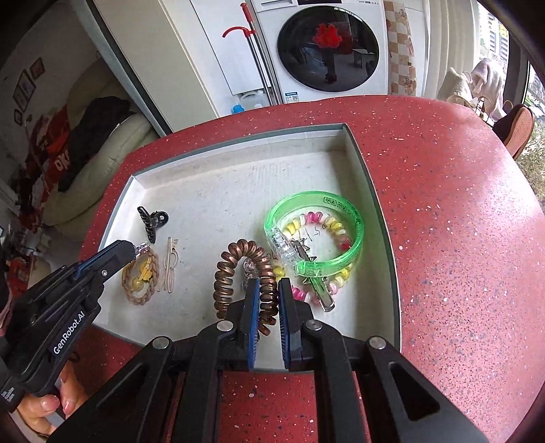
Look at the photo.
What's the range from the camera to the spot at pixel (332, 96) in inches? 36.0
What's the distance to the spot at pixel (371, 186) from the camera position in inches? 5.6
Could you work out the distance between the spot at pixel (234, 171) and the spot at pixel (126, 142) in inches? 31.4
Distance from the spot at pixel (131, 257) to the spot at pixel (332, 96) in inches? 46.1
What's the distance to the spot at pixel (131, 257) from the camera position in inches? 6.0
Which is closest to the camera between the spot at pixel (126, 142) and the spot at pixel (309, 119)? spot at pixel (309, 119)
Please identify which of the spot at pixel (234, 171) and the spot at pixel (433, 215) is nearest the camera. spot at pixel (433, 215)
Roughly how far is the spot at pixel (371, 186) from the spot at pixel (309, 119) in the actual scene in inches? 6.9
